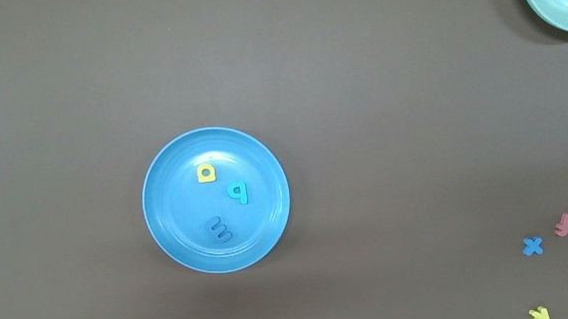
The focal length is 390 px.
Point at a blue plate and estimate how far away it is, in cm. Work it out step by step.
Pixel: (217, 188)
Opposite edges: (143, 200), (289, 200)
Size in pixels = 289 - 143 = 146 px
Real size ≈ 19.7 cm
Distance = focal length × real size / size in pixels = 390 × 19.7 / 146 = 52.6 cm
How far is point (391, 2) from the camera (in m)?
0.503
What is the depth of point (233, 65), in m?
0.516
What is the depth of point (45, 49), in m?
0.510
